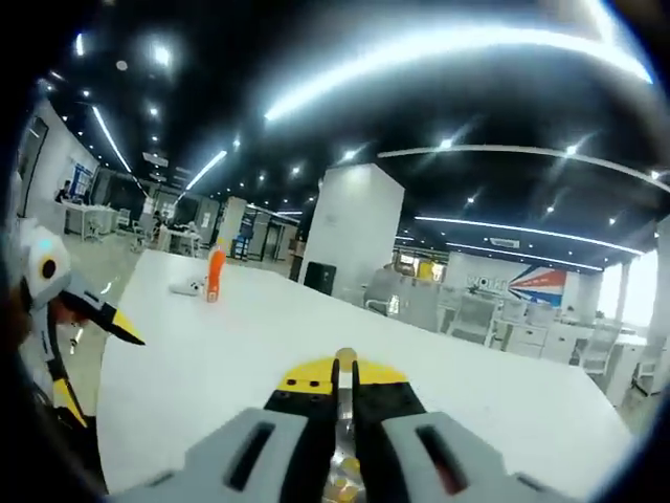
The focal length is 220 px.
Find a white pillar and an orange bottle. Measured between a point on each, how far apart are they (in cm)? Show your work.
White pillar: at (357, 212), depth ≈ 320.3 cm
Orange bottle: at (217, 259), depth ≈ 68.2 cm
Offset across the image ≈ 88.2 cm
Depth offset = 320.3 - 68.2 = 252.1 cm
Distance = √(offset across the image² + depth offset²) = √(88.2² + 252.1²) = 267.1 cm
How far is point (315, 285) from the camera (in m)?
2.992
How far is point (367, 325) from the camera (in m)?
0.927
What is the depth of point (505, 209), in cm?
363.1
